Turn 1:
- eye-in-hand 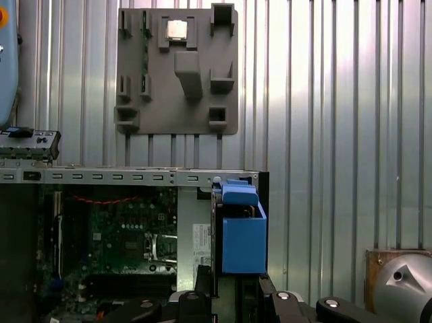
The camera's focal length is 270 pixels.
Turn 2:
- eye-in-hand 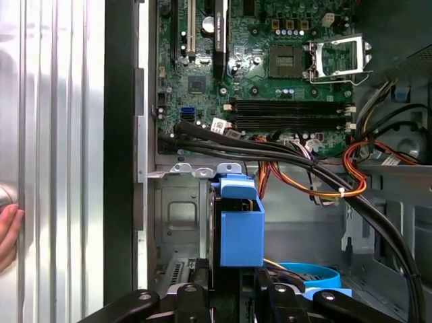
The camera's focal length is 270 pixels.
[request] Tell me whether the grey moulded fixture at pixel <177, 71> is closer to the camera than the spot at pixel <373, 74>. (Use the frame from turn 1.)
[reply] yes
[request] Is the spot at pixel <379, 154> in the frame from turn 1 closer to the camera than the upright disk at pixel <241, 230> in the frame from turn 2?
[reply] no
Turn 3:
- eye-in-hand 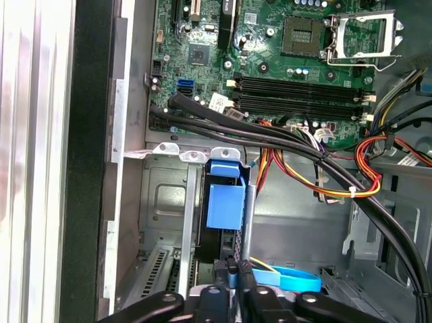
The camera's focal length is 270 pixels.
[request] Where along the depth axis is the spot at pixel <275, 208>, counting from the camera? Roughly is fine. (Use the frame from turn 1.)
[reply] 46 cm
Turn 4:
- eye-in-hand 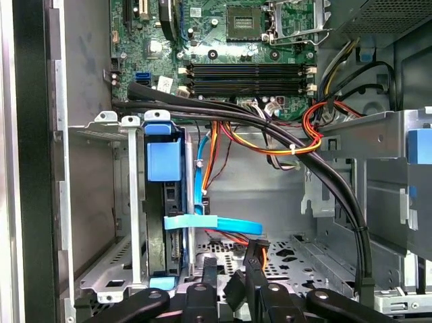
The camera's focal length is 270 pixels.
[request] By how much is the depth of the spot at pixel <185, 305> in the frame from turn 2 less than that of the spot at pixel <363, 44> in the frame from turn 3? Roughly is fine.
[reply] 20 cm
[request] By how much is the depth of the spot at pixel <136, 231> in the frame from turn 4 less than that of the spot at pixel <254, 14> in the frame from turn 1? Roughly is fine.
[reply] 28 cm
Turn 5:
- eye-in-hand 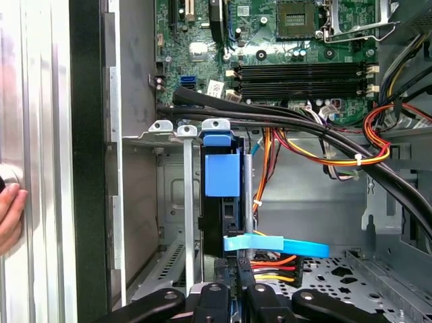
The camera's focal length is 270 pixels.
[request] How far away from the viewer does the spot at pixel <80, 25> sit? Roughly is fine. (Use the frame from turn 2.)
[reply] 34 cm
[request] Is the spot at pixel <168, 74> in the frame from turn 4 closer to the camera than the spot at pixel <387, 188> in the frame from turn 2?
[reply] no
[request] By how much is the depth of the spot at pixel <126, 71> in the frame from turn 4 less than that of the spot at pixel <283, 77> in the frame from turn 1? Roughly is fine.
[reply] 15 cm
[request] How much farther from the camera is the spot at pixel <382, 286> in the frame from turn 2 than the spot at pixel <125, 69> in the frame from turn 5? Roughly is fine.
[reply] 5 cm
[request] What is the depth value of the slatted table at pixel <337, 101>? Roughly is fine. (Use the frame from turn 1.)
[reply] 46 cm
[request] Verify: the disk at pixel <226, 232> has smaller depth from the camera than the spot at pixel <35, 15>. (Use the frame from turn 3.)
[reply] yes
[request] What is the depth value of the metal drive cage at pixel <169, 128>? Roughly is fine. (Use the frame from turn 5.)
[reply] 17 cm
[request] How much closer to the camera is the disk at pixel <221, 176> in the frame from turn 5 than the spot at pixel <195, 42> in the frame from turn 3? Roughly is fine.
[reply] 12 cm
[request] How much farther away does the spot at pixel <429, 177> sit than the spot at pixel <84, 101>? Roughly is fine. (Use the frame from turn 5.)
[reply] 11 cm
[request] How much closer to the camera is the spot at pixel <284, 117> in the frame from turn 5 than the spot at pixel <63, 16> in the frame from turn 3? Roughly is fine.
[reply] 6 cm
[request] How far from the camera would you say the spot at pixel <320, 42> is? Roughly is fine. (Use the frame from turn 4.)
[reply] 31 cm
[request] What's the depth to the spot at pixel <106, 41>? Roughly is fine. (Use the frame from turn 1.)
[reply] 46 cm
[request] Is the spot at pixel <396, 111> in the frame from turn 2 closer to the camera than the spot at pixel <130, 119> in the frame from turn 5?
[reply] no
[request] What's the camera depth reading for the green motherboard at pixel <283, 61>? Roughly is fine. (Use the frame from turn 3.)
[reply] 29 cm
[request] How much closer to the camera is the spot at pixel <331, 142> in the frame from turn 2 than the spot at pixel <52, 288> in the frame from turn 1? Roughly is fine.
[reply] 10 cm
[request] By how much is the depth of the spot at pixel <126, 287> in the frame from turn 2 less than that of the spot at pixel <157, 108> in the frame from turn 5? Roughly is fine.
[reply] 12 cm
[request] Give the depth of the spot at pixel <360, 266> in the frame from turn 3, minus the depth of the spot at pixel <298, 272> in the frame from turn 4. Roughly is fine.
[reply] 5 cm
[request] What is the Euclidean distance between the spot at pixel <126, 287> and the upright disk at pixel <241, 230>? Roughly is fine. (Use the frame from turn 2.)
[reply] 10 cm
